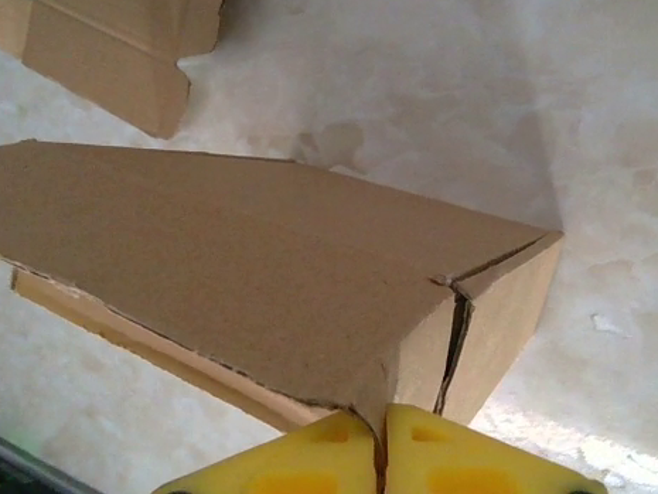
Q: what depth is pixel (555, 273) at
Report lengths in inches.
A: Around 9.8 in
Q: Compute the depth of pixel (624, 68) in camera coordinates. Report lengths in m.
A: Around 0.222 m
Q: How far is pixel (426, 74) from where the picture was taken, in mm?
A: Around 267 mm
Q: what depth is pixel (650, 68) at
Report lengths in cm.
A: Around 21.7 cm
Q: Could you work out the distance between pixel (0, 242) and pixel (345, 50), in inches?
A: Around 8.3 in
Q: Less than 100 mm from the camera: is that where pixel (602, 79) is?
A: No
